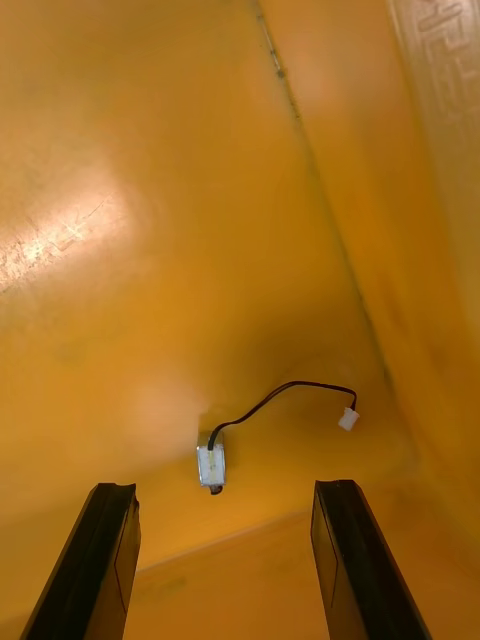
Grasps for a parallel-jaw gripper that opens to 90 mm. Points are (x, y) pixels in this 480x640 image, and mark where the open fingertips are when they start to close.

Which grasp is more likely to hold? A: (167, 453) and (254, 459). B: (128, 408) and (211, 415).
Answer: A

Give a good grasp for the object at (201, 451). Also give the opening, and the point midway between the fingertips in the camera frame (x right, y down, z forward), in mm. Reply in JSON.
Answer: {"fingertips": [[172, 456], [250, 455]], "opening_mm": 34, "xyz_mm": [-8, 63, 170]}

